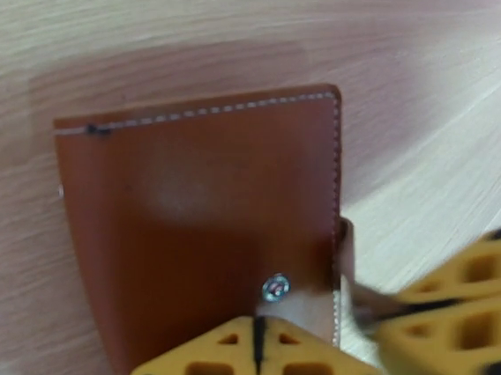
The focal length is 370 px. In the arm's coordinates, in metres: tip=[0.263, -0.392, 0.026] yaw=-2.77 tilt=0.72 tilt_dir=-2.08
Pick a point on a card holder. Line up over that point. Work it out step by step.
Card holder: at (195, 209)
Where the gripper would land: (223, 306)
Offset right in the image ≈ -0.016 m
Offset up in the image ≈ 0.035 m
Image right, in the arm's axes = (cos(yaw), sin(yaw)) = (cos(-2.77), sin(-2.77)) = (-0.932, -0.363)
Image up, in the arm's axes = (-sin(yaw), cos(yaw)) = (0.363, -0.932)
Move = offset right * image right + offset up * image up = -0.016 * (-0.932, -0.363) + 0.035 * (0.363, -0.932) = (0.028, -0.027) m
New position = tip + move = (0.263, -0.392) + (0.028, -0.027) = (0.291, -0.419) m
Length of the move = sqrt(0.028^2 + (-0.027)^2) = 0.039 m
Lined up before moving (within 0.02 m)? 0.039 >= 0.02, so no
